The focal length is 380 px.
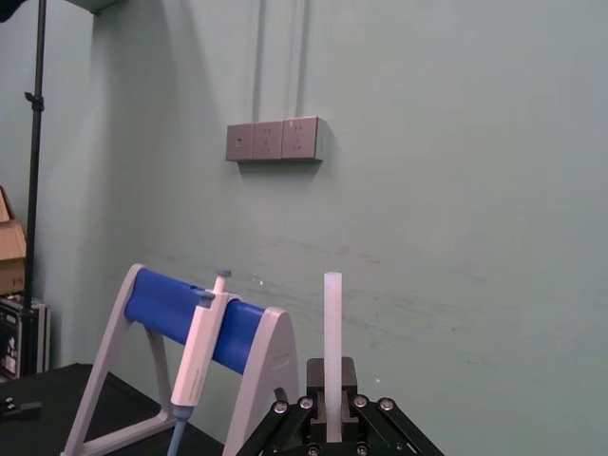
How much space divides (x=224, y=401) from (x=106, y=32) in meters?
1.29

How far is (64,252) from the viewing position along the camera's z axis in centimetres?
147.6

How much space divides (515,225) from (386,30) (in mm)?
439

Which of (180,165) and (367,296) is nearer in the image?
(367,296)

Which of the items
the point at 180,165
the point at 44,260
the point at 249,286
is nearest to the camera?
the point at 249,286

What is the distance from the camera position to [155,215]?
113.2 cm

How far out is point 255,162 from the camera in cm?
89.9

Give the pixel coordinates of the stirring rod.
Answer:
[332, 343]

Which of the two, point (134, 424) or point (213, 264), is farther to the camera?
point (213, 264)

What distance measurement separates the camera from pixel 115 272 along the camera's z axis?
1.26 metres

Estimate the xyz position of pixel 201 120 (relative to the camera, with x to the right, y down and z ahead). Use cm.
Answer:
(-28.8, -31.0, 101.6)

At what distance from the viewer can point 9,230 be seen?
1.51 meters

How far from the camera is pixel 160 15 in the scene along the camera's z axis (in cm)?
112.9

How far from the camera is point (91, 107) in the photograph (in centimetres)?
136.0

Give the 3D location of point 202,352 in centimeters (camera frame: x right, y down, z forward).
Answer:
(-10.9, 12.4, 38.9)

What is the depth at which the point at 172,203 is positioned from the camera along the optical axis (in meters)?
1.09

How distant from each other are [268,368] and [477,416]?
45.2cm

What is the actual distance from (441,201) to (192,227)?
0.67m
